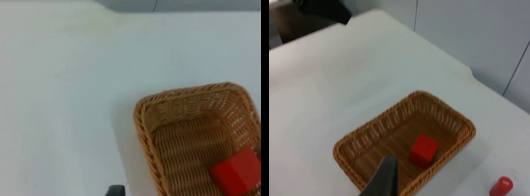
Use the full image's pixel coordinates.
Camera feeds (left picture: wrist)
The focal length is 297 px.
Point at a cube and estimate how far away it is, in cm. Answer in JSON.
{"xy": [238, 171], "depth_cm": 42.3}
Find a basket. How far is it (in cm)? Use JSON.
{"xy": [146, 126], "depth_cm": 45.4}
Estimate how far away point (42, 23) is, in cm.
54.8
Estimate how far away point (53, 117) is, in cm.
46.8
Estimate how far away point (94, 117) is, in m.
0.485
